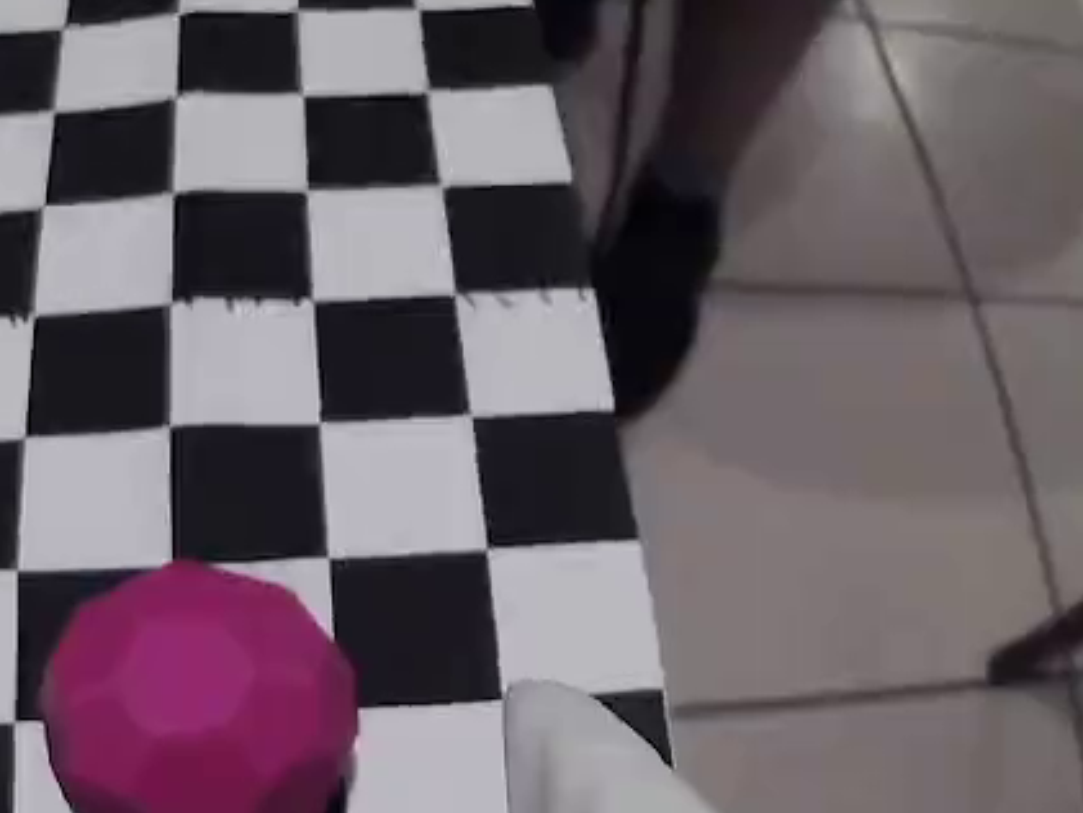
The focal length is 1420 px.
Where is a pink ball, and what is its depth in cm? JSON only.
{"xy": [201, 711], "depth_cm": 13.5}
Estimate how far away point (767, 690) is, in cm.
78.6
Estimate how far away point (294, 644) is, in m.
0.142
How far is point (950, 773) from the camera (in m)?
0.767
